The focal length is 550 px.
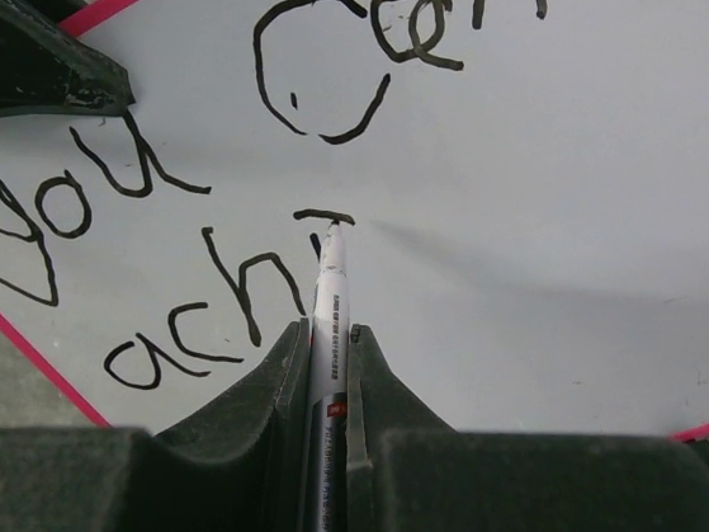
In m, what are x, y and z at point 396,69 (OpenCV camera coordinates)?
(0.014, -0.066, 0.184)

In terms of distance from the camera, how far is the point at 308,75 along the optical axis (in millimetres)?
185

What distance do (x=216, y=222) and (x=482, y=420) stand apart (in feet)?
0.483

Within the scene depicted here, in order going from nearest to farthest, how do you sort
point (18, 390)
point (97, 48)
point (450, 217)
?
point (97, 48) < point (450, 217) < point (18, 390)

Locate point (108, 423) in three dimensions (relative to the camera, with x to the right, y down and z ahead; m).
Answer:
(-0.118, 0.075, 0.262)

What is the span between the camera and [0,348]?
458mm

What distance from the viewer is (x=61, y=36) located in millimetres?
162

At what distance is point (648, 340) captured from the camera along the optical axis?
0.228 metres

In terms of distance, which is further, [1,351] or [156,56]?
[1,351]

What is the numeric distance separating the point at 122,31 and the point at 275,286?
0.107 metres

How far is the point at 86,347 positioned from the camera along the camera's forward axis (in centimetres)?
24.3

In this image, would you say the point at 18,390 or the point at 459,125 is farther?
the point at 18,390

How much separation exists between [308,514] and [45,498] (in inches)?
2.58

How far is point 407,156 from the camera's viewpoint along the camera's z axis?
0.651 ft

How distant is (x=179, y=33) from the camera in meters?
0.178

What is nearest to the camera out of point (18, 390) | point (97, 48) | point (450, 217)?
point (97, 48)

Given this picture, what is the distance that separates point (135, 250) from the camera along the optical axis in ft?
0.716

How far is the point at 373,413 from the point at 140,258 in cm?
16.4

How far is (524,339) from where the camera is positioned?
9.06 inches

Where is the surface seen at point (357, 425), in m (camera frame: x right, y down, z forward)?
(0.000, 0.023, 0.080)

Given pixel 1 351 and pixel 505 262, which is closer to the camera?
pixel 505 262

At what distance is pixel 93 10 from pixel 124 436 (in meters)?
0.172

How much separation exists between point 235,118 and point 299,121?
2.3cm
